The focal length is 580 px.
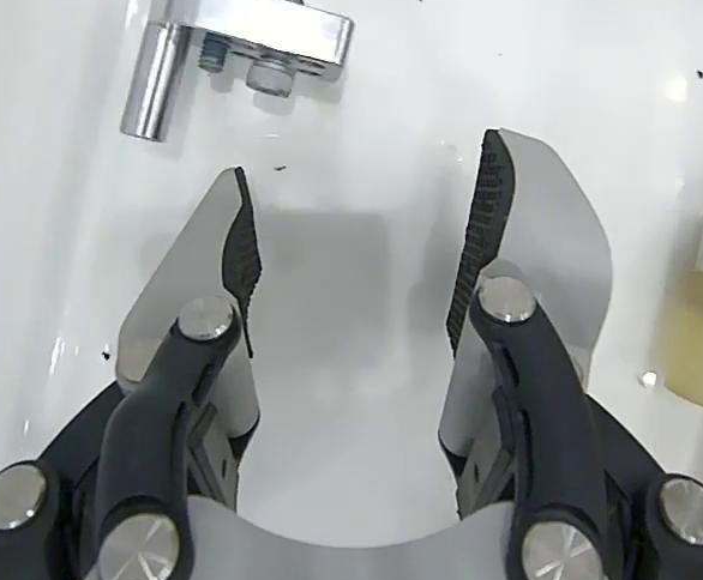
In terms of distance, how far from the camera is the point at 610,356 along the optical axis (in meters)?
0.146

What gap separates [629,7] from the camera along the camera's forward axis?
0.416 ft

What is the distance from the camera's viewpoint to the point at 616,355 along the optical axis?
14.6 centimetres

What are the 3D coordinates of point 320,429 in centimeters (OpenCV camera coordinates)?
(-0.8, 3.3, 14.7)

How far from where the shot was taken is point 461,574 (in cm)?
6.4

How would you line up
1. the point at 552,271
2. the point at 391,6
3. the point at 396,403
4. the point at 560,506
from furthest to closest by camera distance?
the point at 396,403 > the point at 391,6 > the point at 552,271 > the point at 560,506

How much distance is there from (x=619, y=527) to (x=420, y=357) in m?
0.074

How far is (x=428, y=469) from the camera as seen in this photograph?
15.1 cm

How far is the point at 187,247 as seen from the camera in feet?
0.334

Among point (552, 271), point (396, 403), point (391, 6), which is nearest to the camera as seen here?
point (552, 271)

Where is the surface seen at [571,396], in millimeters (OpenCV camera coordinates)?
(28, 14, 76)

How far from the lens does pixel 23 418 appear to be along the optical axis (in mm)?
142

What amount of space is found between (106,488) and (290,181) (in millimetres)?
78

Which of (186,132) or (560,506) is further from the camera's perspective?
(186,132)

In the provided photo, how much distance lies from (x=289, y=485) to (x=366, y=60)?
0.102 meters

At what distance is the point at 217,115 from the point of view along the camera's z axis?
0.421 ft

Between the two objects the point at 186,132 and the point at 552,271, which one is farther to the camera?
the point at 186,132

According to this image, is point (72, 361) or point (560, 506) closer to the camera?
point (560, 506)

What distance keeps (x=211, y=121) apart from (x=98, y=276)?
43 mm

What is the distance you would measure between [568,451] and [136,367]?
5.8 cm

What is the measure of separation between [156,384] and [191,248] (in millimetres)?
28

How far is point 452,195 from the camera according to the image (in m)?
0.135

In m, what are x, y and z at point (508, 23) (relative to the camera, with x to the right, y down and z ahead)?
(0.036, -0.061, 0.126)
